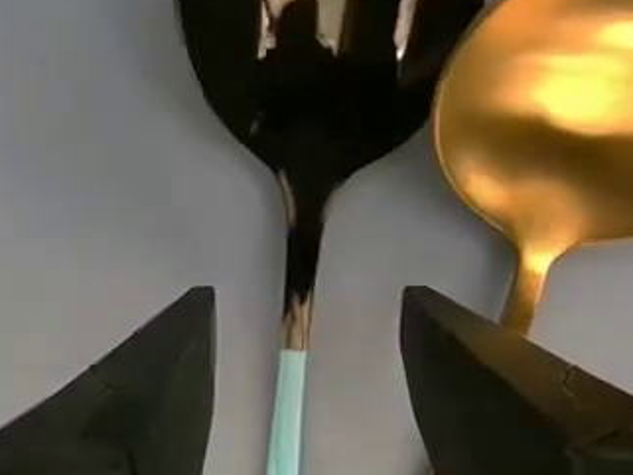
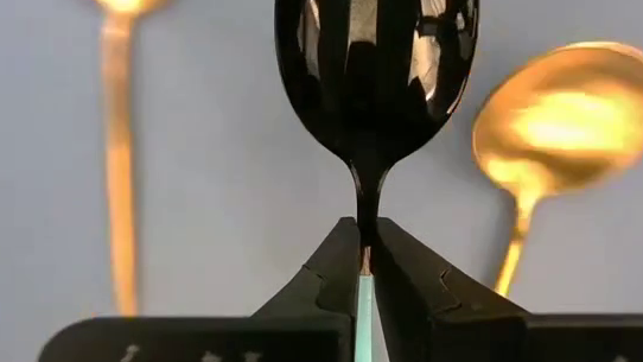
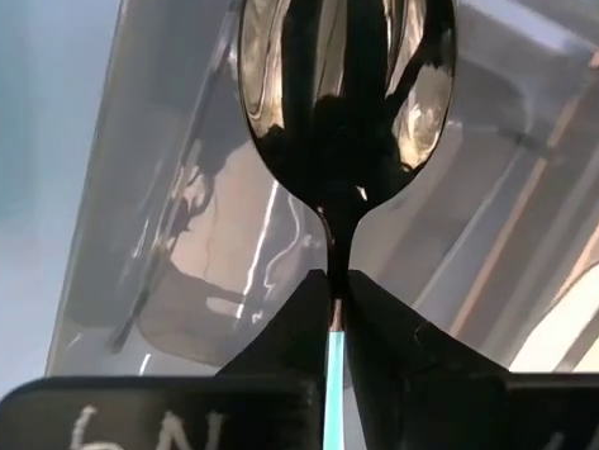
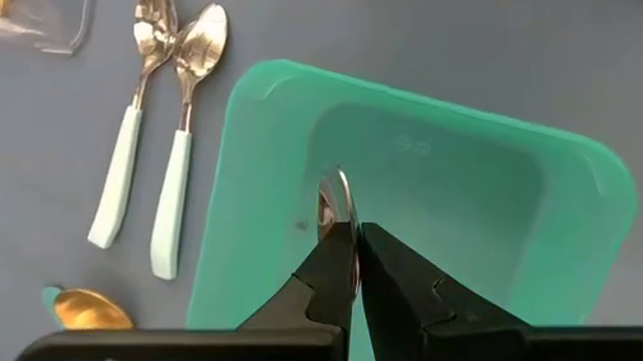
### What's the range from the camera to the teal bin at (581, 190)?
16.8 centimeters

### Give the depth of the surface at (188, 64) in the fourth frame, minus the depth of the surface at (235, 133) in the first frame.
12.3 centimeters

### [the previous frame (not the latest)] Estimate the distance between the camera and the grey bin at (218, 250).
18.4 centimeters

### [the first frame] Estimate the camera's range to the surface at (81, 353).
12.3 centimeters

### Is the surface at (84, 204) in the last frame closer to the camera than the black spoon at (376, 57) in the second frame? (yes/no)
No

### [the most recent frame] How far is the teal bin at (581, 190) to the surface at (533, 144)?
2.7 centimeters

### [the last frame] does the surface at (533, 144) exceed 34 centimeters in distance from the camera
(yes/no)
No

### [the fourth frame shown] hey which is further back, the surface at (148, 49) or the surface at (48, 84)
The surface at (48, 84)

